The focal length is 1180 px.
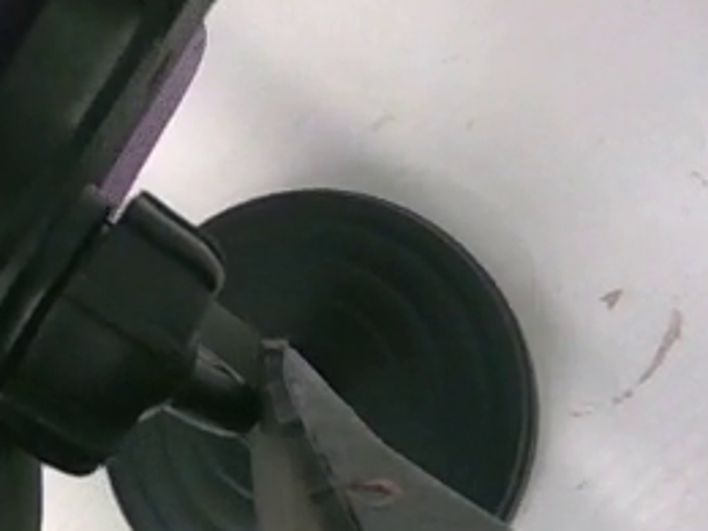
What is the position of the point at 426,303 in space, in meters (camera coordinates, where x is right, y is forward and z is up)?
(0.017, 0.302, -0.009)

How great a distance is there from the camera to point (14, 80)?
10.1 cm

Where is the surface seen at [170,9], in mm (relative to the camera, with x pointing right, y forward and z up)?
(-16, 99, 22)

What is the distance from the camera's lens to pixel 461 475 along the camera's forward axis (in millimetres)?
290

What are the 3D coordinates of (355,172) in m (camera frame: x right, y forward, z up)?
(-0.001, 0.327, 0.026)

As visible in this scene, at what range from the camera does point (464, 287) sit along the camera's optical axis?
0.302m

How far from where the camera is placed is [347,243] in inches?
12.22

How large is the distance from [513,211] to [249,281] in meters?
0.071

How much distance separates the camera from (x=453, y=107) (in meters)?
0.324

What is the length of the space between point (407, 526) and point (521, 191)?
9.21 inches

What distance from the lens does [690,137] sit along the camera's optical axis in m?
0.306

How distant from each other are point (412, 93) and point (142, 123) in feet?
0.737

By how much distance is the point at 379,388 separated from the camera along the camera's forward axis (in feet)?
0.982

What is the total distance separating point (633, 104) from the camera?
1.024 feet

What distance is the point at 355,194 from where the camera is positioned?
1.044 ft
